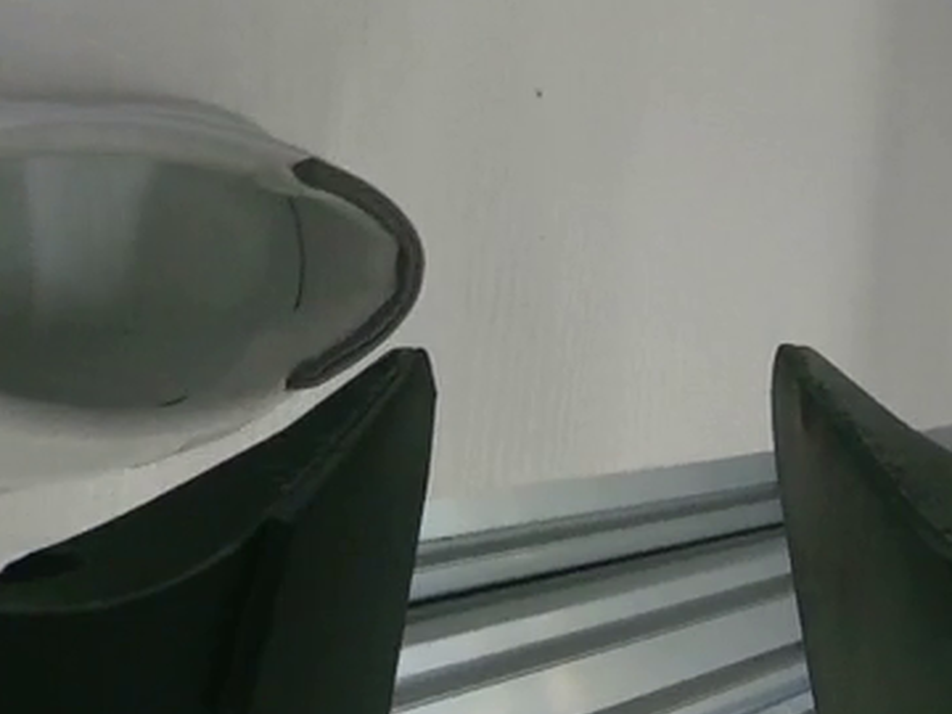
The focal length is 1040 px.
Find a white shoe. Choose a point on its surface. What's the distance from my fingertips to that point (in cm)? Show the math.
Where the fingertips would meet: at (599, 376), depth ≈ 14.9 cm
White shoe: at (11, 239), depth ≈ 21.6 cm
Ahead = object depth - fingertip depth = 21.6 - 14.9 = 6.7 cm
Right of the fingertips ≈ -12.3 cm
Down from the fingertips ≈ -2.0 cm
Distance = √(ahead² + right² + down²) = √(6.7² + (-12.3)² + (-2.0)²) = 14.1 cm
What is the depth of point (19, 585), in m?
0.07
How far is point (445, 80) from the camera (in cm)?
28.9
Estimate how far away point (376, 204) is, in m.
0.18
